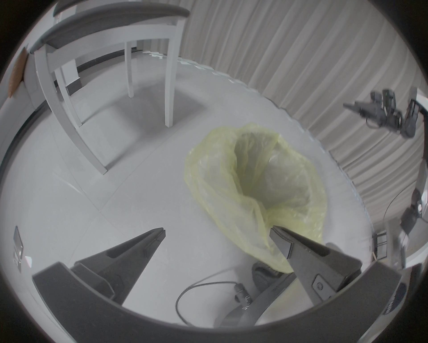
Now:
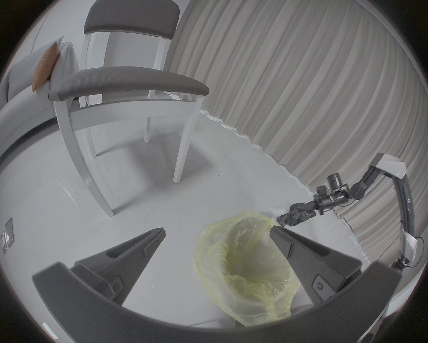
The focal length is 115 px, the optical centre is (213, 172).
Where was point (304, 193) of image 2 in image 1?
[306, 137]
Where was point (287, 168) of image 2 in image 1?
[287, 111]
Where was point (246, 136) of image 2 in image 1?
[240, 81]
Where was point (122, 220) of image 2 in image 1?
[116, 173]
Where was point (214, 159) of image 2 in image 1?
[207, 102]
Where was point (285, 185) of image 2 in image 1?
[287, 127]
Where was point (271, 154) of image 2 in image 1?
[269, 97]
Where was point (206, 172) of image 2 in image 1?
[201, 114]
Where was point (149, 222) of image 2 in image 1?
[144, 169]
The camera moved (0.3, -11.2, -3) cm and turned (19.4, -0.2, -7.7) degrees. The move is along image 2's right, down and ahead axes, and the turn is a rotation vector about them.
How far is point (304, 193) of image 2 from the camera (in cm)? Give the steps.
In image 1: (306, 137)
Lens distortion: too large to triangulate
Depth by eye ≈ 103.8 cm
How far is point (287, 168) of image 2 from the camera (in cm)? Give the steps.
In image 1: (287, 111)
Lens distortion: too large to triangulate
Depth by eye ≈ 123.4 cm
